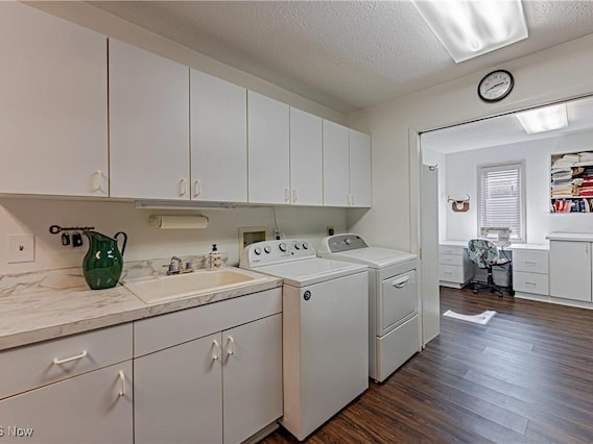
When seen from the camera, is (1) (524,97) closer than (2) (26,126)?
No

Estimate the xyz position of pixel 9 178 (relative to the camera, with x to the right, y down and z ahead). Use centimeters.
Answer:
(-114, -17, 118)

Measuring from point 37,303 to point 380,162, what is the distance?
2.78m

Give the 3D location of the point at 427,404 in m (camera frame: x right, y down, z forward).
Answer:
(0.90, 1.25, 1.88)

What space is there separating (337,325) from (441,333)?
1827 millimetres

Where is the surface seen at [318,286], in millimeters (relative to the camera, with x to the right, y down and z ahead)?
(142, 391, 1708)

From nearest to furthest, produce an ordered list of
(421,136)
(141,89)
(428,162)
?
(141,89), (421,136), (428,162)

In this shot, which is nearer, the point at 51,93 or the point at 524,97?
the point at 51,93

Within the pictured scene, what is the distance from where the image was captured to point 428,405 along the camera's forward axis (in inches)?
73.7

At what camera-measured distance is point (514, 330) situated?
294cm

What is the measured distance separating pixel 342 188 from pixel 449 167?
3762mm

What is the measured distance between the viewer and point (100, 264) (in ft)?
4.91

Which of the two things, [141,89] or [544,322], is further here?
[544,322]

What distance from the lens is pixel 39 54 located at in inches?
48.4

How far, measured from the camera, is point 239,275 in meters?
1.89

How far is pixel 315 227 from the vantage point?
2.91 m

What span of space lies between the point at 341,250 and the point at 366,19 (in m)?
1.78

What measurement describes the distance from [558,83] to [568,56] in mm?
174

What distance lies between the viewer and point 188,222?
1.91 m

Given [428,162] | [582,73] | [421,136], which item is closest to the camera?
[582,73]

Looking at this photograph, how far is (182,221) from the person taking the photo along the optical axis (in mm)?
1885

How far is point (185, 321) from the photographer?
134cm

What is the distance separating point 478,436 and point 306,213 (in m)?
2.06
